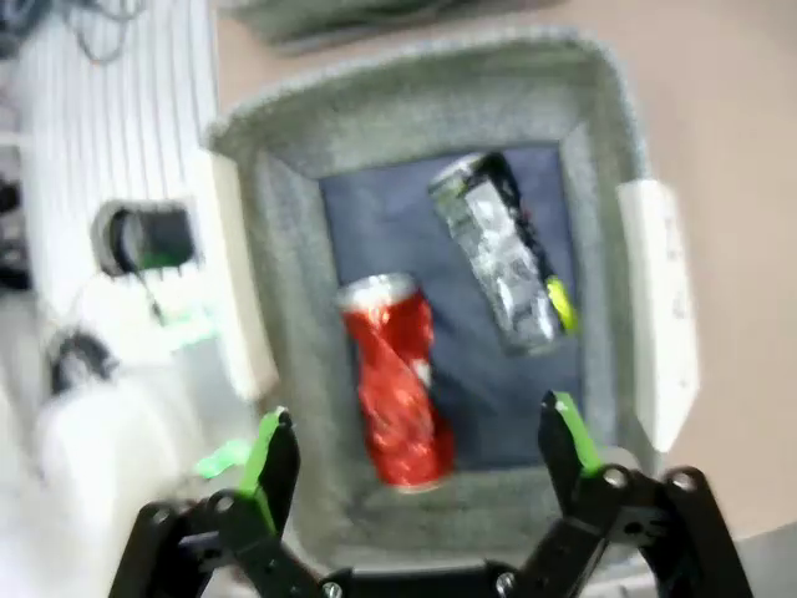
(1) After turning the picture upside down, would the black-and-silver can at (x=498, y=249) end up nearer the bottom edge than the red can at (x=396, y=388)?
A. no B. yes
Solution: B
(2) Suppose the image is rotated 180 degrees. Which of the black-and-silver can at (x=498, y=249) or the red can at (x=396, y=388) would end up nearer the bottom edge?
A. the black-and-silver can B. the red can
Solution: A
